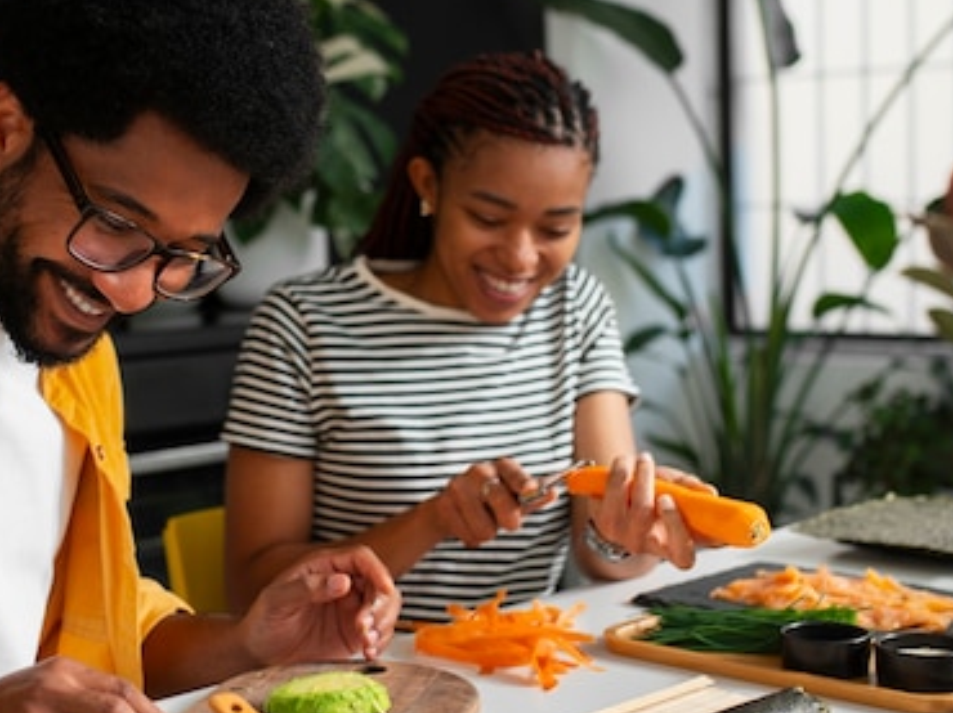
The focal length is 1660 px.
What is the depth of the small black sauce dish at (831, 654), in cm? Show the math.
Endpoints: (780, 642), (871, 654)
True size ≈ 8.8 cm
Size in the image = √((871 - 780)² + (654 - 642)²) = 92 px
Distance = focal length · true size / size in the image = 1660 · 8.8 / 92 = 158.8 cm
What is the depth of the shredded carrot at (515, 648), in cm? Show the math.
Endpoints: (414, 632), (591, 659)
True size ≈ 18.2 cm
Size in the image = √((591 - 414)² + (659 - 632)²) = 179 px
Distance = focal length · true size / size in the image = 1660 · 18.2 / 179 = 168.8 cm
